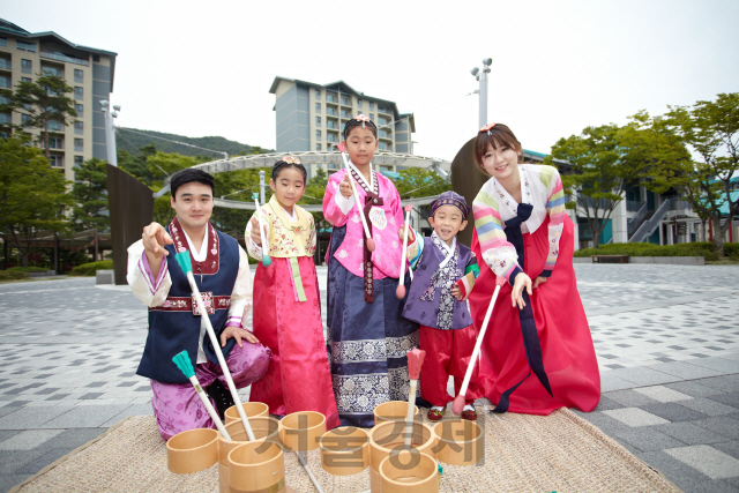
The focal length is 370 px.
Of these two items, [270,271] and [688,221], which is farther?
[688,221]

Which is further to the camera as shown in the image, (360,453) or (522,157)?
(522,157)

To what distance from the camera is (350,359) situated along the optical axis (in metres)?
2.44

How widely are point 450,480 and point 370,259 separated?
1.33 m

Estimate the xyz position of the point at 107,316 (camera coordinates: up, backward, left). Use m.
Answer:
(-1.47, -7.79, 5.45)

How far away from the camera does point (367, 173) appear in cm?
276

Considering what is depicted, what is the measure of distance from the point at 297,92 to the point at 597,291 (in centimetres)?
4009

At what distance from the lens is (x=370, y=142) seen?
2633mm

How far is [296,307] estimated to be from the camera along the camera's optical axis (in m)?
2.51

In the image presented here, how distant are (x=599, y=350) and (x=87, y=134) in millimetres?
44912

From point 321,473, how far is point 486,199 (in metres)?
2.08

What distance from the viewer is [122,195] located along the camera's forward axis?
453 inches

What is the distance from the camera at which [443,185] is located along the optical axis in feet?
89.3

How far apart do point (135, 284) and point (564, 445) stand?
2.59 m

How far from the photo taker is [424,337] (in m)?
2.75

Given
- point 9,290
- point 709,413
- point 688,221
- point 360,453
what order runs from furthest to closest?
point 688,221 → point 9,290 → point 709,413 → point 360,453

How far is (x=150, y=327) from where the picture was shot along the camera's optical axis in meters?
2.32

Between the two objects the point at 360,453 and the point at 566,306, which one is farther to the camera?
the point at 566,306

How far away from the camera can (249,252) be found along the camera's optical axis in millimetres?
2596

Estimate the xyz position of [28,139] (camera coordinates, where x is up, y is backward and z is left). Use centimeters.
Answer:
(603, -2100, 1917)

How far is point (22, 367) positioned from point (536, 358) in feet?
17.6

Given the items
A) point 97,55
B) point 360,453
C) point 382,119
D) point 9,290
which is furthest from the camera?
point 382,119

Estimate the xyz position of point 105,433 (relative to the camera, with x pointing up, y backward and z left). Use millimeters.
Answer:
(-1201, -2400, 1694)
